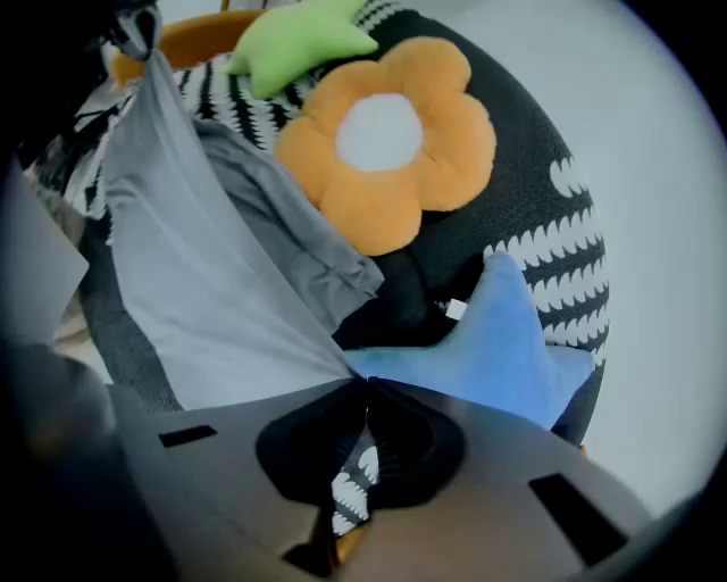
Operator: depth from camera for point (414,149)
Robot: 172 mm
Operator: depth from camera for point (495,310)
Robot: 152 mm
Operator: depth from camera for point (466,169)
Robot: 155 mm
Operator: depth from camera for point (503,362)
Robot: 137 mm
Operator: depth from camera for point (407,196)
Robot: 191 mm
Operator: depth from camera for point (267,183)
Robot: 174 mm
